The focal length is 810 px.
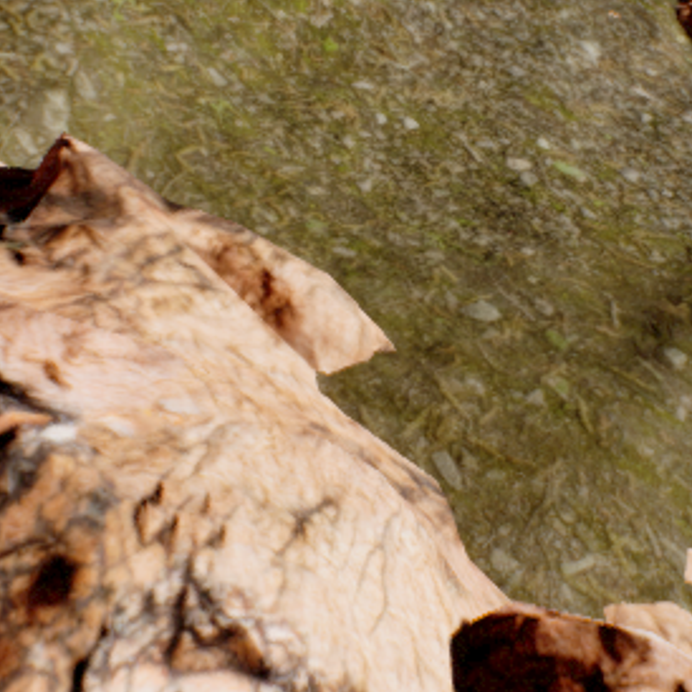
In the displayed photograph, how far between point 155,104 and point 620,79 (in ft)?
102

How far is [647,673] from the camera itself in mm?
11891

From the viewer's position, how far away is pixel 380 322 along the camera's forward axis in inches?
1016

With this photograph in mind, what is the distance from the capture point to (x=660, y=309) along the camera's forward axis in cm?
2870

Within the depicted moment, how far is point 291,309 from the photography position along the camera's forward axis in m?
23.2

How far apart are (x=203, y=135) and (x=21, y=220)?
11213mm

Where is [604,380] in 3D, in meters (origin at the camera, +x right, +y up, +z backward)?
(8.02, -0.97, -24.51)

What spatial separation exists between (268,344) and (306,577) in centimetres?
1158

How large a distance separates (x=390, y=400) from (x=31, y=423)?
41.3 ft

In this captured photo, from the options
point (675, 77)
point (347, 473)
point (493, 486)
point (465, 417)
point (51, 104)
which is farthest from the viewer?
point (675, 77)

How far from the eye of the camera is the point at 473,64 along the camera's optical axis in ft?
146

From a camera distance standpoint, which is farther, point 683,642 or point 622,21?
point 622,21

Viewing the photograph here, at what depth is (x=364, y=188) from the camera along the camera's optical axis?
3304cm

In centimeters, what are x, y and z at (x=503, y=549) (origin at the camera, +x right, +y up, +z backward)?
(366, -445, -1892)

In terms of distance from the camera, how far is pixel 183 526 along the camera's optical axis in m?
10.9

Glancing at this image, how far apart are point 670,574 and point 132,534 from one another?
1381 cm

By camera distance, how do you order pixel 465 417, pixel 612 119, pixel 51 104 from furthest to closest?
pixel 612 119 > pixel 51 104 > pixel 465 417

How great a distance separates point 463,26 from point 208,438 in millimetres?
41848

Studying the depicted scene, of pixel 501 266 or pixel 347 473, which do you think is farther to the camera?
pixel 501 266

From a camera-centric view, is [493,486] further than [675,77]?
No

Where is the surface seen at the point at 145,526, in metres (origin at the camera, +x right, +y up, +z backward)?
(-2.33, -2.06, -10.65)

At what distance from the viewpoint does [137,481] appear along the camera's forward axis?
11.1 metres

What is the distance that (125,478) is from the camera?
11021 mm
